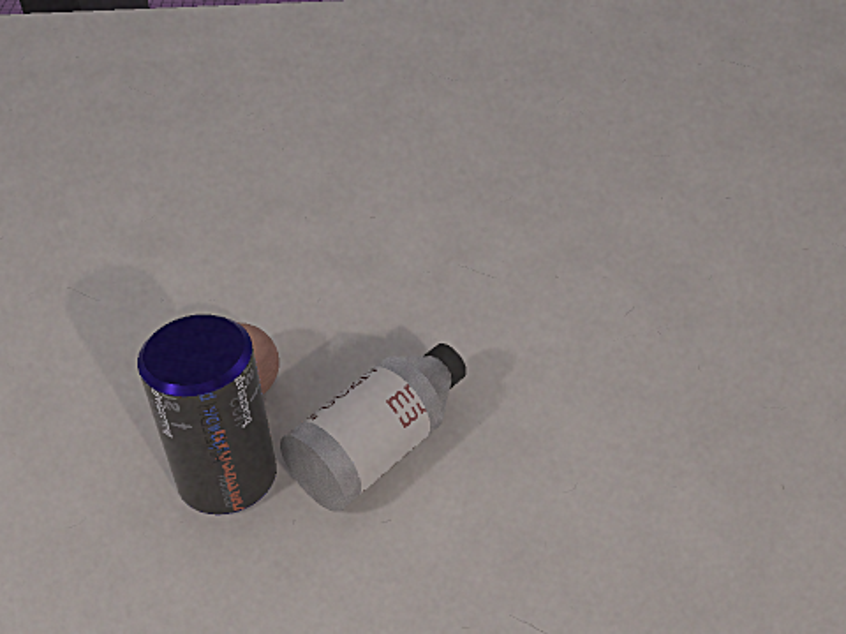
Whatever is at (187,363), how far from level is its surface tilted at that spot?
0°
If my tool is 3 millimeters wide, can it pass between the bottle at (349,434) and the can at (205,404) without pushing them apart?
Yes
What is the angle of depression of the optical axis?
43°
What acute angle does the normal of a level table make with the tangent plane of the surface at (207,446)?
0°
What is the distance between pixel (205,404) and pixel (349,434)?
95 millimeters
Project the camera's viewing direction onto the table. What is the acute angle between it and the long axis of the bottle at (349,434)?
44°
